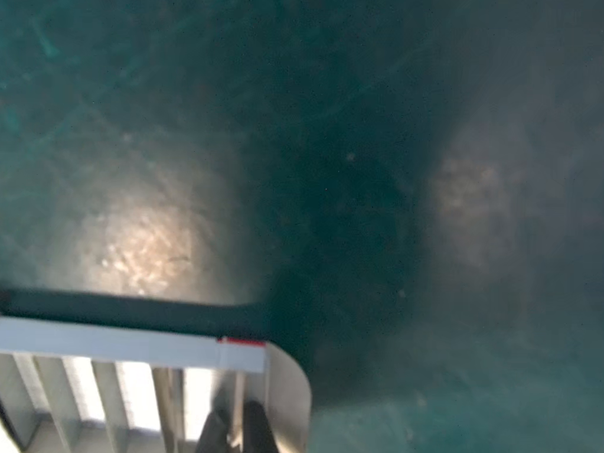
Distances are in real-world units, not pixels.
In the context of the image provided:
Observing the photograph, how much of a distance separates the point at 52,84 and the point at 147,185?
0.068ft

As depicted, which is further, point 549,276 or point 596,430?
point 596,430

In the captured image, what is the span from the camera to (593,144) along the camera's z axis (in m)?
0.062

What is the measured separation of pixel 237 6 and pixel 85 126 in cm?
3.0

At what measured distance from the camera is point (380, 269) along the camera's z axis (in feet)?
0.241

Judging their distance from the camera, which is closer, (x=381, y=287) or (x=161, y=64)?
(x=161, y=64)

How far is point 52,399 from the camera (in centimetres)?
8.5

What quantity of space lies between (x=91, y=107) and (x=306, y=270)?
45 mm

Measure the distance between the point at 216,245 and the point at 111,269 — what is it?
0.023 m

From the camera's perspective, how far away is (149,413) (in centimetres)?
9.4

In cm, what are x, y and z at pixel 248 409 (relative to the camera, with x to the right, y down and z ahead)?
(-1.2, 3.7, 8.8)

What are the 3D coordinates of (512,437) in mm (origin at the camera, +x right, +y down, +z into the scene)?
(43, 41, 97)

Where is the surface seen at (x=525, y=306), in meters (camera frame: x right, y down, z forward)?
(0.037, 0.012, 0.077)

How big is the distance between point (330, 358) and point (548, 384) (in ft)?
0.132

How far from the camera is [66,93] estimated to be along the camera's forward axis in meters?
0.055

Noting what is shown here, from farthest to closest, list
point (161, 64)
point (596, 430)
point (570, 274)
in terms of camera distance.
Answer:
point (596, 430)
point (570, 274)
point (161, 64)

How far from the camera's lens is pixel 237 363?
79mm

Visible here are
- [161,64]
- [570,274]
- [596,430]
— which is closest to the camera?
[161,64]

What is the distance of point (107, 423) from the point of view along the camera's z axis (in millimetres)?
90

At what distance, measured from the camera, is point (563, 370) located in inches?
3.37

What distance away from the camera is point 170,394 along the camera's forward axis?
0.284 feet

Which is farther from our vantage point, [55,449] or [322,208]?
[55,449]

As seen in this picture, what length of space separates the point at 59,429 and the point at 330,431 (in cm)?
6.5
